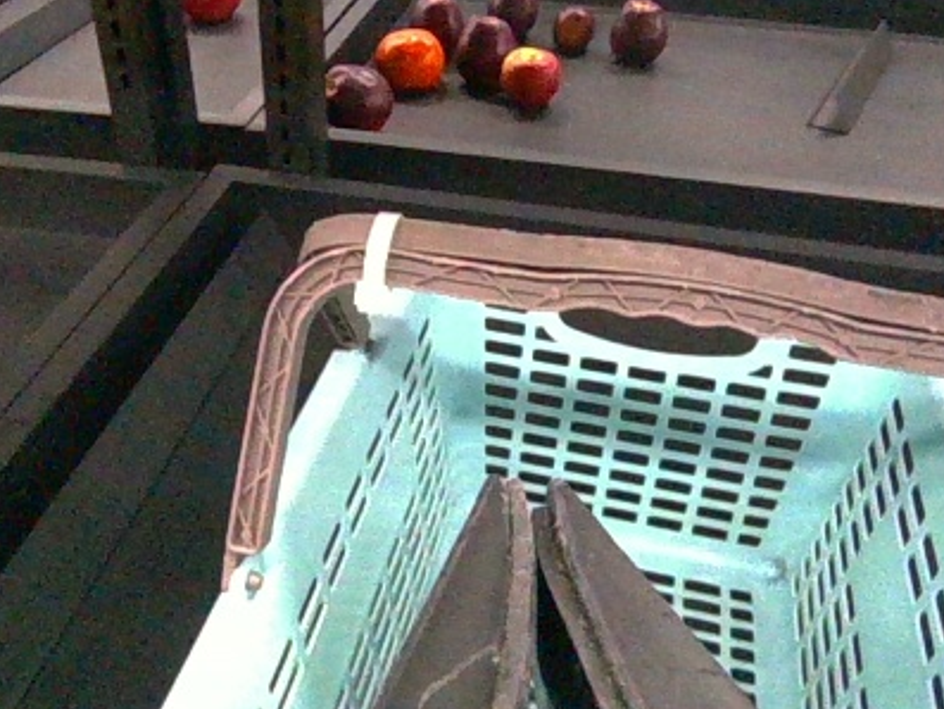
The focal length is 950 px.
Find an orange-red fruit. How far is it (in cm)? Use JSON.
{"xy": [410, 55], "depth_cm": 116.0}
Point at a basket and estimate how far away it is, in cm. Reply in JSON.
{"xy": [802, 496], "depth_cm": 53.4}
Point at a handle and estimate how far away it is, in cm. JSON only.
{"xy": [864, 324], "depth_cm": 28.8}
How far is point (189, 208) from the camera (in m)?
0.797
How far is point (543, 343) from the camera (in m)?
0.534
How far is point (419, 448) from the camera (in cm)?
51.4
